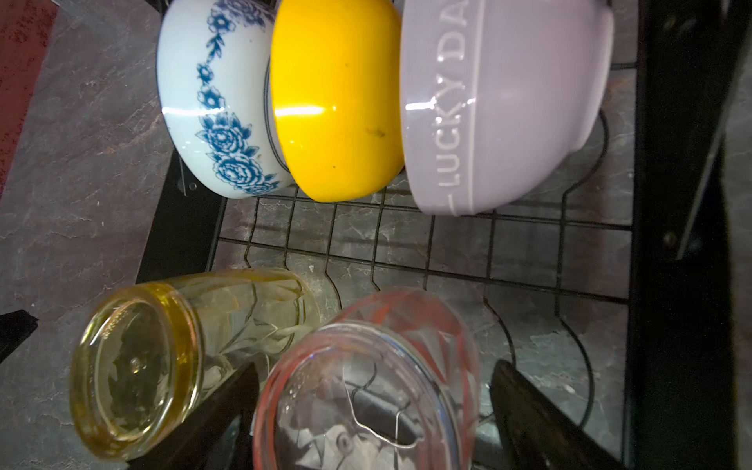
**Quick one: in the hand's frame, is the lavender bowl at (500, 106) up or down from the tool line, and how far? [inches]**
3.2 in up

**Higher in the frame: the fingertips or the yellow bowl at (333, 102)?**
The yellow bowl at (333, 102)

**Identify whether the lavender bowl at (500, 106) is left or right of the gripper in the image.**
Right

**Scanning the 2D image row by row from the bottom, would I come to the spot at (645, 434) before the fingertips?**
Yes

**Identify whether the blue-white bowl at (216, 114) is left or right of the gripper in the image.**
Left

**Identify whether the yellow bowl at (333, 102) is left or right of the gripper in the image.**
Left

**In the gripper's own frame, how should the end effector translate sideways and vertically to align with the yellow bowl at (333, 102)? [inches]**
0.6 in left, 3.2 in up

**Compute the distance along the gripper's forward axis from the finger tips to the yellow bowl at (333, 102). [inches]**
Approximately 2.4 in

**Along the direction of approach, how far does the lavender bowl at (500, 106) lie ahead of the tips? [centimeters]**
Approximately 3.1 cm

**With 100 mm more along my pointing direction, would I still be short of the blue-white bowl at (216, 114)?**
No

